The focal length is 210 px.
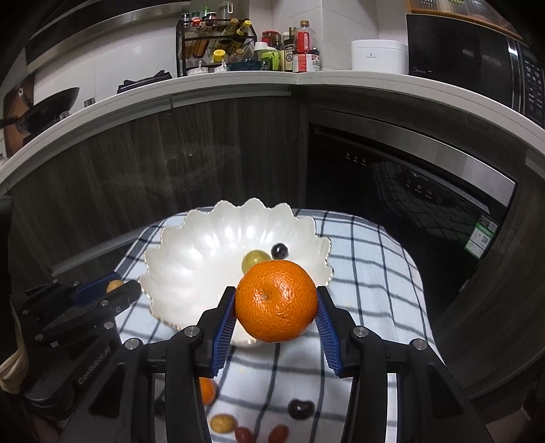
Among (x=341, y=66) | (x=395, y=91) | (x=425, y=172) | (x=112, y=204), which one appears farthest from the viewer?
(x=341, y=66)

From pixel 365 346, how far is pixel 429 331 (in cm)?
27.6

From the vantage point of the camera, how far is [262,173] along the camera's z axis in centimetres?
66.6

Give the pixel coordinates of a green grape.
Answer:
(254, 260)

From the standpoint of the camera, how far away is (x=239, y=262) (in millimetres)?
360

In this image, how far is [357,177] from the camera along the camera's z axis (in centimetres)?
52.0

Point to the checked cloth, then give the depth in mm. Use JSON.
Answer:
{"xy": [368, 272], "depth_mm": 328}

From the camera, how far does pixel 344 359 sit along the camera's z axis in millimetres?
61

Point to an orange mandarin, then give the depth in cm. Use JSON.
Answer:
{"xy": [276, 300], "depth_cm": 9.5}

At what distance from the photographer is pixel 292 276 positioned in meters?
0.10

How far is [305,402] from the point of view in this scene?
0.549ft

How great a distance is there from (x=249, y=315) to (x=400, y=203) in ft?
1.53

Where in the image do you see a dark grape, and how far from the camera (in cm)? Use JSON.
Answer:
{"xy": [280, 250], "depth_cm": 34.9}

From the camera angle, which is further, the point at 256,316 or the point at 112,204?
the point at 112,204

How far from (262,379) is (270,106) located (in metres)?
0.65

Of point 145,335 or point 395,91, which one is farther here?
point 395,91

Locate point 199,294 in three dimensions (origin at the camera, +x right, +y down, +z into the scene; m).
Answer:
(-0.118, 0.092, 0.303)

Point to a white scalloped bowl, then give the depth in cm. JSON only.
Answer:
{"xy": [204, 252], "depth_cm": 37.2}

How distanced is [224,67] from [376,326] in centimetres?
90.7

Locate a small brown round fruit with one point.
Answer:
(115, 285)

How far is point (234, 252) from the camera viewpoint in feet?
1.25

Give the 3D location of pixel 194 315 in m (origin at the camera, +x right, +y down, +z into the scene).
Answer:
(-0.115, 0.115, 0.267)

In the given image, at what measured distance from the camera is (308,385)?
19.7cm
